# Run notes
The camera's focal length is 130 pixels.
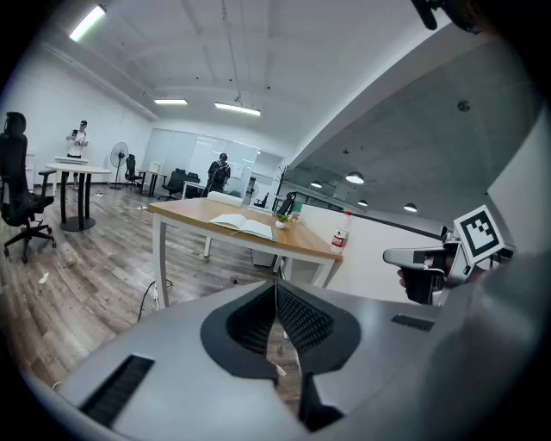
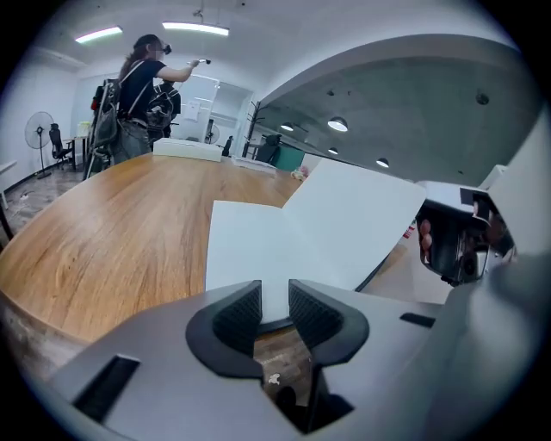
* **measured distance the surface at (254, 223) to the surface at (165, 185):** 0.2 m
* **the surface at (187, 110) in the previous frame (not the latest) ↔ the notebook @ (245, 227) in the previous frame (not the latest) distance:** 5.2 m
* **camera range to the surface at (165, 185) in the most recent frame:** 0.2 m
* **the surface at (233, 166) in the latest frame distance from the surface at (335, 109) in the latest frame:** 4.3 m
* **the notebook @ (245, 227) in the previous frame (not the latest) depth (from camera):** 0.6 m
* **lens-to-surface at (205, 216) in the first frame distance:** 0.6 m
